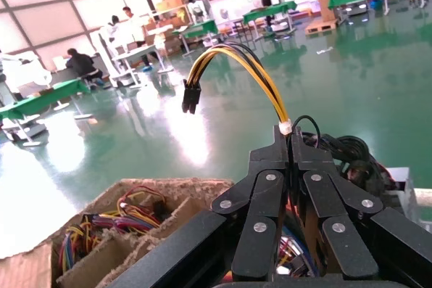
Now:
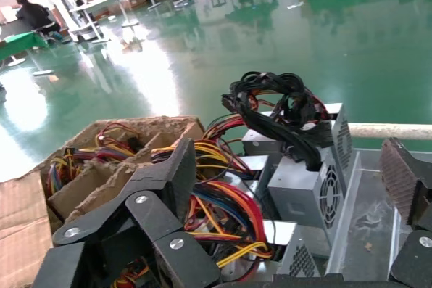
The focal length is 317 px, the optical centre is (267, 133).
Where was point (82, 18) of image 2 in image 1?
[122, 66]
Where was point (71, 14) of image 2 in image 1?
[113, 63]
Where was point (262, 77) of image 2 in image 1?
[316, 140]
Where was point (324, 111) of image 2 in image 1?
[390, 180]
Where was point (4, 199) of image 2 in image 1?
[6, 282]
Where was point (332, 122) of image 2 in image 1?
[400, 194]
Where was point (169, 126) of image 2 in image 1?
[200, 191]
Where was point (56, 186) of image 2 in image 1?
[68, 263]
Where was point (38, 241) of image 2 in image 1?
out of view
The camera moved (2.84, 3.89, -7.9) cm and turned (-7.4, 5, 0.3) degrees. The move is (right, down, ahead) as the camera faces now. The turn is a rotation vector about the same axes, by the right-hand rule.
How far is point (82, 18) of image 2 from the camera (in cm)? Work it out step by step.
Same point in image 1: (122, 66)
Lens distortion: small
Without the rotation = (122, 66) rotated by (7.4, -5, -0.3) degrees = (80, 18)
Shift in x = 80 - 82 = -2 px, too small to triangulate
Estimated depth: about 662.0 cm
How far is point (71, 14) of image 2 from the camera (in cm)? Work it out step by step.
Same point in image 1: (113, 63)
Lens distortion: small
Without the rotation = (113, 63) rotated by (7.4, -5, -0.3) degrees = (70, 15)
Shift in x = 70 - 71 = -1 px, too small to triangulate
Estimated depth: about 642.9 cm
